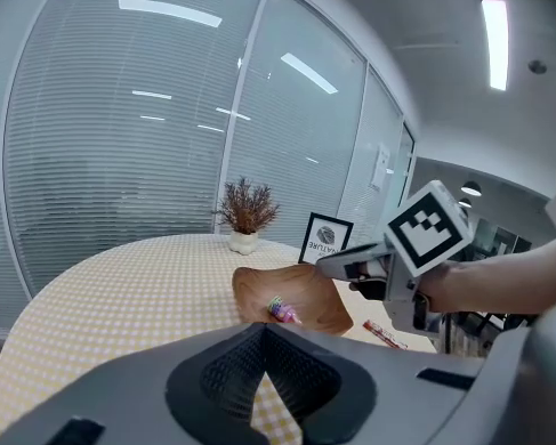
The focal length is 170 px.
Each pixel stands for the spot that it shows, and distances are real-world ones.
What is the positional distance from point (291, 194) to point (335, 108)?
0.738m

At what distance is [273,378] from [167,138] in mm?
870

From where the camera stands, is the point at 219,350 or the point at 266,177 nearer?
the point at 219,350

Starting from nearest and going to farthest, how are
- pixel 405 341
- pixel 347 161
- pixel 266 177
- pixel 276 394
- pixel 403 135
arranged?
pixel 276 394, pixel 405 341, pixel 266 177, pixel 347 161, pixel 403 135

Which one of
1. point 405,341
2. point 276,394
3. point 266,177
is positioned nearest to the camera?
point 276,394

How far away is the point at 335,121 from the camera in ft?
3.893

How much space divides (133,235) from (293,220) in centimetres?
97.2

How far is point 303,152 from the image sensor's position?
42.95 inches

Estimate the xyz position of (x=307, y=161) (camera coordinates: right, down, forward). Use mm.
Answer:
(201, -411, 1136)

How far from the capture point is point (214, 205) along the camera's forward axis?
2.803 feet

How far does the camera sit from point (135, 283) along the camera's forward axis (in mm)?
316

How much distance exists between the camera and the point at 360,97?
1295mm

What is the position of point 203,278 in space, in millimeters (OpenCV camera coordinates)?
(-198, 150, 418)

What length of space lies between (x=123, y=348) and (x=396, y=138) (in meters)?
2.802

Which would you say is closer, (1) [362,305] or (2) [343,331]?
(2) [343,331]

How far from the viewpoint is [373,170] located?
1734 millimetres

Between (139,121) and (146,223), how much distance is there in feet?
1.480

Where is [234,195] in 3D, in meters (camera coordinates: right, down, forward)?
(-0.141, -0.090, 0.554)

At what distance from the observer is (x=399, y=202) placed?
2718mm

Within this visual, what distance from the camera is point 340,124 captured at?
4.046 feet

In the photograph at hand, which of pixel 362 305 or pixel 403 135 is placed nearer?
pixel 362 305

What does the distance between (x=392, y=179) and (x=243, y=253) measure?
235.3 cm

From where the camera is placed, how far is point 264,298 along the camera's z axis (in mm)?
368
